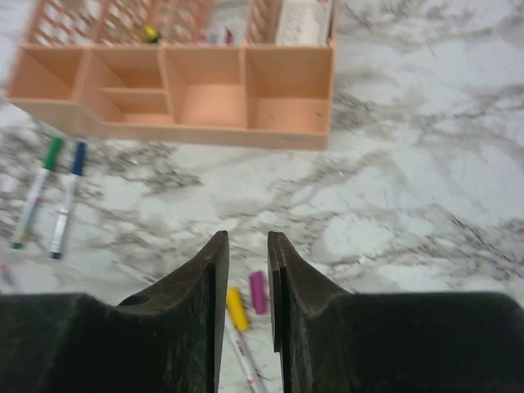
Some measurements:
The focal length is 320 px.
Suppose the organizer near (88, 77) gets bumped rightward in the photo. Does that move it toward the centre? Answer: yes
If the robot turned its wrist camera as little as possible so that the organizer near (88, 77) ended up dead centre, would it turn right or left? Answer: left
